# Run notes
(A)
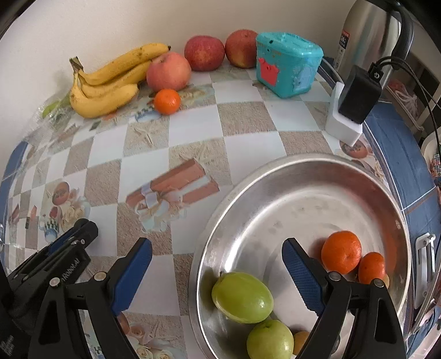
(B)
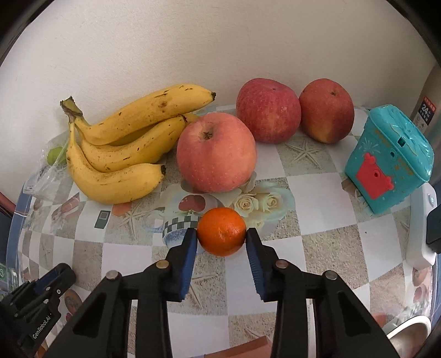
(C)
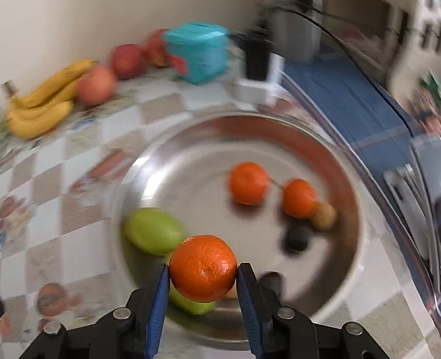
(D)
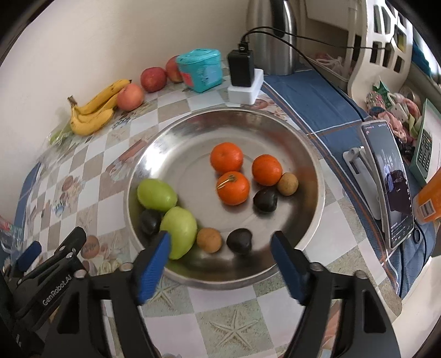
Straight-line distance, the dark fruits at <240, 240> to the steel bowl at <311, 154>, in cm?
Approximately 12.3 centimeters
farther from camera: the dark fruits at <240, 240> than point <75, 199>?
No
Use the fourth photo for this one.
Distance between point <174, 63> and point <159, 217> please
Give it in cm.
Approximately 38.1 centimeters
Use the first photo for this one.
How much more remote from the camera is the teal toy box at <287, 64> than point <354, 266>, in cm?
Approximately 7.3 centimeters
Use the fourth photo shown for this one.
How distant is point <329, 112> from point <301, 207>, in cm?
Approximately 21.7 centimeters
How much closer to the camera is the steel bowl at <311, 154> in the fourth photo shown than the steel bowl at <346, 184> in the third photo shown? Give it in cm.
3.0 centimeters
